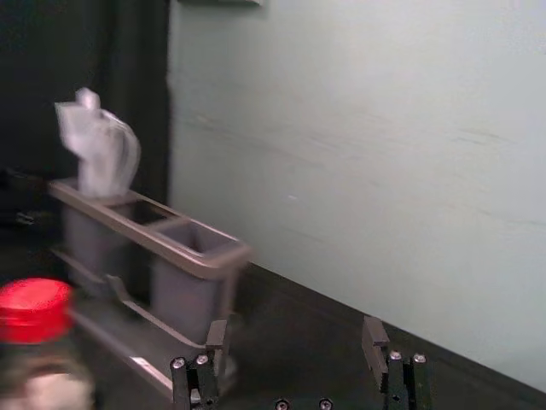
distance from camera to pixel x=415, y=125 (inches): 27.2
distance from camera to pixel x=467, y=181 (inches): 26.3
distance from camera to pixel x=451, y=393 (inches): 15.6
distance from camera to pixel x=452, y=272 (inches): 28.3
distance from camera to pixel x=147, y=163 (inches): 39.6
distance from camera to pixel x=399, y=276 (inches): 30.8
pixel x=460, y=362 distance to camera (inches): 17.4
